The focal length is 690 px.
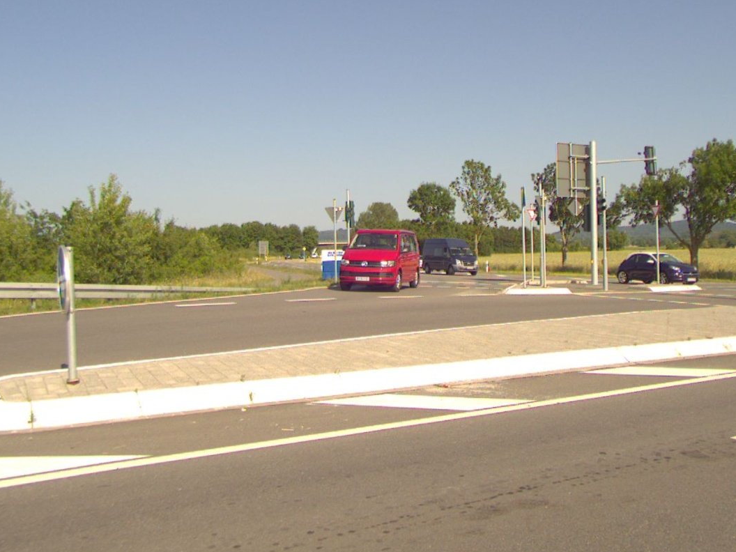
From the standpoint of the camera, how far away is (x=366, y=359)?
7.54 metres

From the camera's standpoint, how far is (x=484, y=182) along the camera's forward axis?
75.6 meters

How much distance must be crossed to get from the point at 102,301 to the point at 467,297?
871 centimetres

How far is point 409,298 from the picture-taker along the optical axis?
1683cm

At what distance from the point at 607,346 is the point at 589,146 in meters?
23.4

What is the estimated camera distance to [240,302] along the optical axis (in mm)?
14824

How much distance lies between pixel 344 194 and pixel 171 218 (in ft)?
52.9

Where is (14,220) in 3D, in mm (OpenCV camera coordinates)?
(-16529, -2493, 31522)

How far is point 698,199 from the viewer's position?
48.4 meters

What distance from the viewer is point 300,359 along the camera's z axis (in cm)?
751

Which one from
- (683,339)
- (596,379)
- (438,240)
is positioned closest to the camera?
(596,379)

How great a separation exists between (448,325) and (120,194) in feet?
86.7

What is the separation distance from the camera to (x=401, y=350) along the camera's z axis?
8.12 metres

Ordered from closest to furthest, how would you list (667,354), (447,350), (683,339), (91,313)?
(447,350), (667,354), (683,339), (91,313)

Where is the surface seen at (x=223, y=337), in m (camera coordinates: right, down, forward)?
(-2.06, 0.84, 9.73)

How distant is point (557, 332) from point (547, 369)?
209 centimetres

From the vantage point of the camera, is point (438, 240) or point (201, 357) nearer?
point (201, 357)

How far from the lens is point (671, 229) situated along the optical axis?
5310 centimetres

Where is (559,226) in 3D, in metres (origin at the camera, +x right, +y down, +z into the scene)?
(17.77, -4.41, 64.43)

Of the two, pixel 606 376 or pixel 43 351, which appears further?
pixel 43 351

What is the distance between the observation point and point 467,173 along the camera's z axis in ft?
253

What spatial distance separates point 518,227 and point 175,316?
1374 cm

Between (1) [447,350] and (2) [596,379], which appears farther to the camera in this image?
(1) [447,350]
